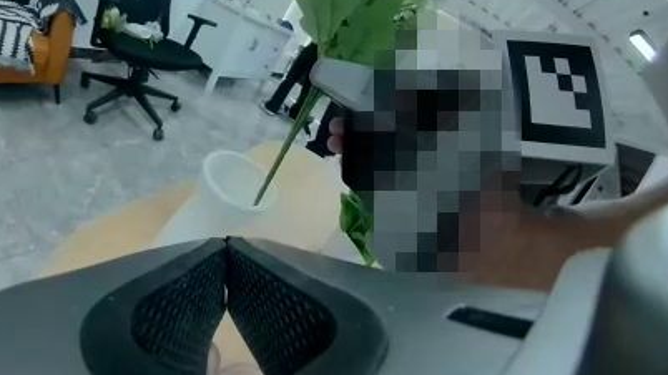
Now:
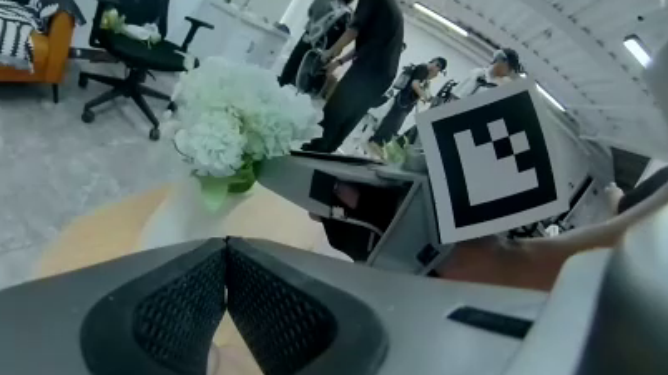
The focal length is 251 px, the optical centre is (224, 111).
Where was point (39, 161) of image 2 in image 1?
[41, 164]
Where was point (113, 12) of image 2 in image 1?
[114, 11]
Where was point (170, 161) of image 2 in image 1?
[174, 162]
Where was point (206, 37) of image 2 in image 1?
[209, 35]
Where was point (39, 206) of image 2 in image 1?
[41, 210]
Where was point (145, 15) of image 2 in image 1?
[147, 14]
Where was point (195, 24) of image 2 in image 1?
[197, 21]
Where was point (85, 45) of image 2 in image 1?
[86, 45]
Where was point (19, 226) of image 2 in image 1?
[21, 230]
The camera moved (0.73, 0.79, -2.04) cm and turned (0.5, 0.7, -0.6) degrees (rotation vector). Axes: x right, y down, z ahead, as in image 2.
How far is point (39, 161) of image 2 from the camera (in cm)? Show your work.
In image 1: (41, 164)
Lens distortion: too large to triangulate
Depth by eye ~ 89.1 cm
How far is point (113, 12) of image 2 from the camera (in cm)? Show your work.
In image 1: (114, 11)
Lens distortion: too large to triangulate
Depth by eye ~ 123.8 cm
